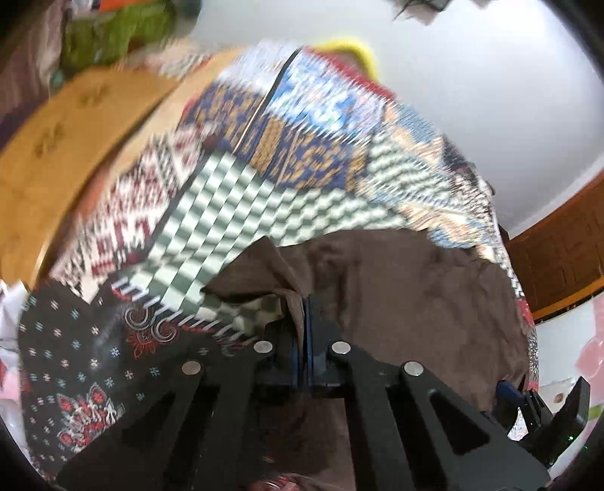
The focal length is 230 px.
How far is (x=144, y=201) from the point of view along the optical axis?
0.19 meters

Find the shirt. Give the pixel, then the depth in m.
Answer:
(415, 295), 0.190 m

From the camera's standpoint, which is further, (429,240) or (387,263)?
(429,240)

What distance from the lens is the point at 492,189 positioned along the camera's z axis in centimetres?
68.6

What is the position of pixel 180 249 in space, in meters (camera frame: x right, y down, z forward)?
(-0.114, 0.005, 0.196)

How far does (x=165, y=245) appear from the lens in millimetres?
190

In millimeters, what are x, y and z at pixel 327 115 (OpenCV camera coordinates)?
(42, -210, 338)

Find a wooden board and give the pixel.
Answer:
(68, 144)

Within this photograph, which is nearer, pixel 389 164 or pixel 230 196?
pixel 230 196

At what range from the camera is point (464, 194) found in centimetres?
43.2

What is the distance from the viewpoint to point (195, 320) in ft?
0.50

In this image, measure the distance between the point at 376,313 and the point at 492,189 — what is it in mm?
921

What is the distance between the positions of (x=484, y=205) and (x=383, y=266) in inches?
18.83

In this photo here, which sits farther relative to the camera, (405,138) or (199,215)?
(405,138)

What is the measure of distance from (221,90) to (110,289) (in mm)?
310

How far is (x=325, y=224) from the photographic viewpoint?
247 mm

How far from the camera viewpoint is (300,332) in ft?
0.31

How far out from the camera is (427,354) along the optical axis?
16.1cm

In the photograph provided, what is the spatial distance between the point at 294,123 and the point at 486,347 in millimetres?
401
